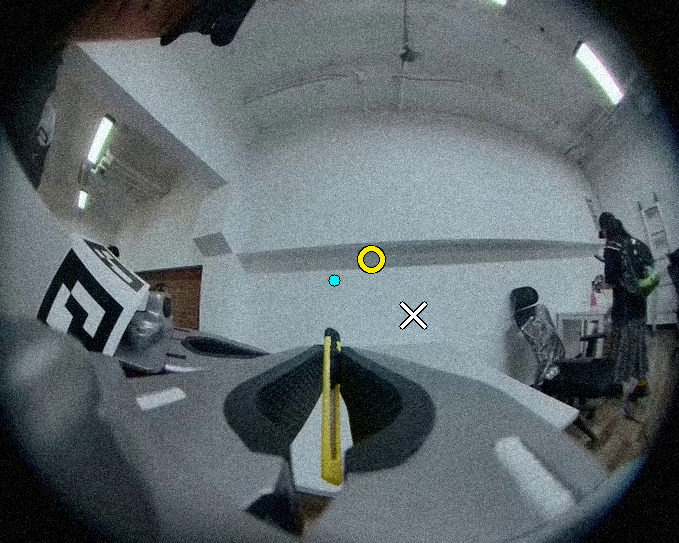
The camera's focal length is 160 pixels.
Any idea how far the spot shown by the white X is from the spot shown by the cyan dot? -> 626 mm
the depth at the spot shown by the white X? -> 1057 mm
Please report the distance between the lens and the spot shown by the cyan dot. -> 1187 mm
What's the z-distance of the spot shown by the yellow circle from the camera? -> 1170 mm
